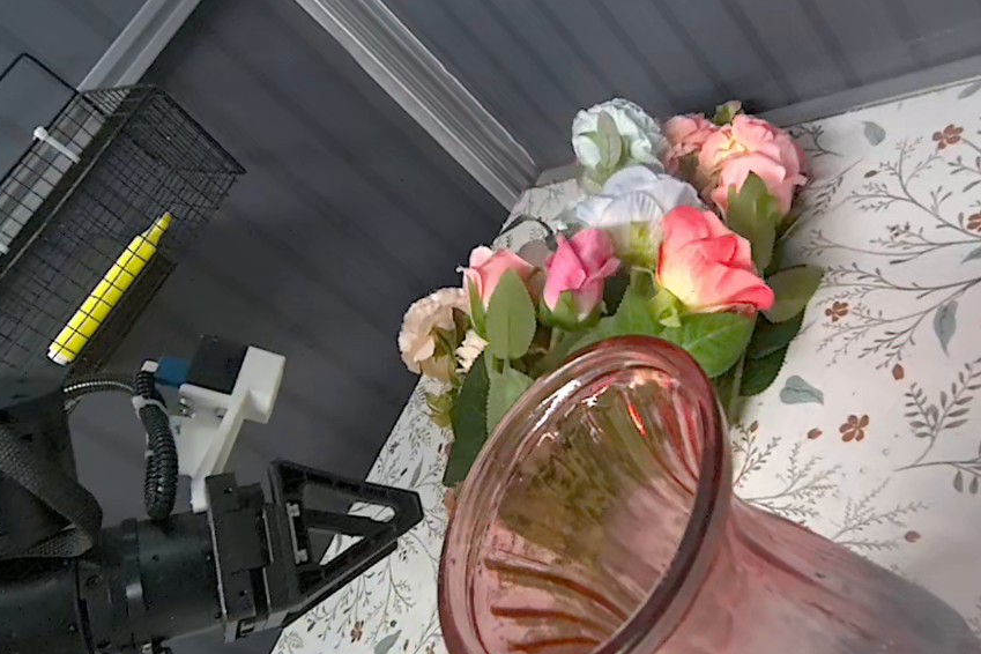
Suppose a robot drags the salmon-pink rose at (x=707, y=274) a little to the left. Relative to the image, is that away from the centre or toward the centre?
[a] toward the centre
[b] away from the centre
[a]
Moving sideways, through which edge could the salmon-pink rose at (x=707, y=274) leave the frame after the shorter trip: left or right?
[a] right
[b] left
[a]
